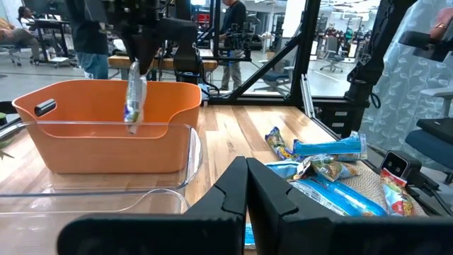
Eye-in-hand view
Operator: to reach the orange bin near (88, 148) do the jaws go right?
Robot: nope
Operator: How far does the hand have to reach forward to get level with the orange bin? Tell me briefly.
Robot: 8.6 inches from the fingertips.
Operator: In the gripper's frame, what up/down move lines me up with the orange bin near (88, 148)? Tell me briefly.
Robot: Move 3.5 inches down.
